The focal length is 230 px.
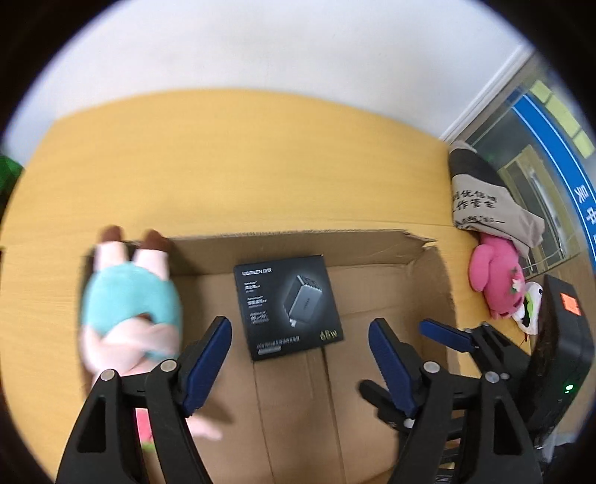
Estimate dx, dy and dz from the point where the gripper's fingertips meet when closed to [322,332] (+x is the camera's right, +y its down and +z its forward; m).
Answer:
(0.024, 0.046, 0.107)

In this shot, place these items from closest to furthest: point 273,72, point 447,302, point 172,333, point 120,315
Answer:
point 120,315, point 172,333, point 447,302, point 273,72

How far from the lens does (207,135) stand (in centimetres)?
35.9

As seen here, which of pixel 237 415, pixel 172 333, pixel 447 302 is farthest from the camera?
pixel 447 302

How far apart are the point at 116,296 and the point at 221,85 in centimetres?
55.3

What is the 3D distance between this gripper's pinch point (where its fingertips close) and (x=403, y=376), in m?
0.075

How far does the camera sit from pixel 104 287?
0.136m

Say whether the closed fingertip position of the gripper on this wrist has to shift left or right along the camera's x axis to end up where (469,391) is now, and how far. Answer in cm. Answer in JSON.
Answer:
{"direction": "right", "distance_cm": 5.8}

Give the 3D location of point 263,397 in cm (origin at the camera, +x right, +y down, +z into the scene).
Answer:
(-4.3, 16.4, 23.1)

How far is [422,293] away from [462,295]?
18.5 centimetres

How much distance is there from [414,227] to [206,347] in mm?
447

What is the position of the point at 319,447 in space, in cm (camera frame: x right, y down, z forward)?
(2.6, 24.5, 22.0)

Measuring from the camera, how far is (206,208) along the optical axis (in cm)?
30.6

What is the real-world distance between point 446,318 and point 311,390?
0.211 metres

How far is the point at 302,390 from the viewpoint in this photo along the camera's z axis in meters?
0.247

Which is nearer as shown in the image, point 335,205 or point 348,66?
point 335,205

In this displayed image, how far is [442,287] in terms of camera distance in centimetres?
28.5

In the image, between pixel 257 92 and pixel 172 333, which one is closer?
pixel 172 333

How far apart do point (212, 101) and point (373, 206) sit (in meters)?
0.426

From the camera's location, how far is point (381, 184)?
1.442ft

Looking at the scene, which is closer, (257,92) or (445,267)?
(445,267)

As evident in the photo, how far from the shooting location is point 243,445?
0.649 feet

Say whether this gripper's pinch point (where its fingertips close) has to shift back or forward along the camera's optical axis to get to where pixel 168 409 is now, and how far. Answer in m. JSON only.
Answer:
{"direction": "back", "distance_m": 0.081}

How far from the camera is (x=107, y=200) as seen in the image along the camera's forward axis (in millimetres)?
258

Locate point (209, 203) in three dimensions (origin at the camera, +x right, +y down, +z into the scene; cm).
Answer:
(-13.1, -8.0, 31.1)

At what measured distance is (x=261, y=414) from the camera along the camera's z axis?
0.728 feet

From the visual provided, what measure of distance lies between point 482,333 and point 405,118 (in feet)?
2.433
